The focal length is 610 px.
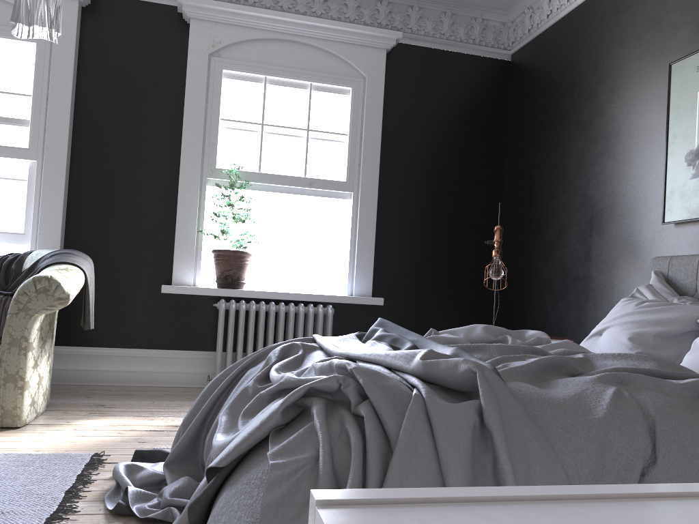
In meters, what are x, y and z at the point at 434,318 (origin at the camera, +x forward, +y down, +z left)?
(6.08, 0.45, -0.85)

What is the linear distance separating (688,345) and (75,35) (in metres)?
5.20

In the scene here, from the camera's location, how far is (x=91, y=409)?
434cm

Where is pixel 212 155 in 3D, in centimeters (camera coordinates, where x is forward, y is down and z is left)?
(549, -108, 124)

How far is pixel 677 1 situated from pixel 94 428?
15.5 ft

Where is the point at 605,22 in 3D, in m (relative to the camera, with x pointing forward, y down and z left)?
(4.81, -2.00, -2.04)

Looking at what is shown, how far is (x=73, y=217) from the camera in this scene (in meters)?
5.30

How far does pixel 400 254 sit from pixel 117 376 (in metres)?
2.85

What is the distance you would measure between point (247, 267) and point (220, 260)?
25cm

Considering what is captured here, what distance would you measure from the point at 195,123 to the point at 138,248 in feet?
4.03

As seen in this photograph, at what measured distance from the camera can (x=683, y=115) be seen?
3.88 metres

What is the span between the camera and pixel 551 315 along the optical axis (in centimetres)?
528

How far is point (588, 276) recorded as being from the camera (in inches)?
189

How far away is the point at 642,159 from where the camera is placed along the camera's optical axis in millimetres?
4299

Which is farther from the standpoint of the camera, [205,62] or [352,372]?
[205,62]

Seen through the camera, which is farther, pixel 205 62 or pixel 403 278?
pixel 403 278

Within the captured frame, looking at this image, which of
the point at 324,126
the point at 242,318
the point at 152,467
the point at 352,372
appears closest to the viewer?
the point at 352,372

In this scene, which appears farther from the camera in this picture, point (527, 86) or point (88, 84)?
point (527, 86)

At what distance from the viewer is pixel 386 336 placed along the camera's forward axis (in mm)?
2769

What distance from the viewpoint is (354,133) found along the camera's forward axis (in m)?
5.80

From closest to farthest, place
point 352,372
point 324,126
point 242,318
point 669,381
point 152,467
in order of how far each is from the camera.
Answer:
point 352,372 → point 669,381 → point 152,467 → point 242,318 → point 324,126

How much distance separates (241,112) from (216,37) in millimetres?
700

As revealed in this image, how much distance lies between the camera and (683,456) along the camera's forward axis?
182 centimetres
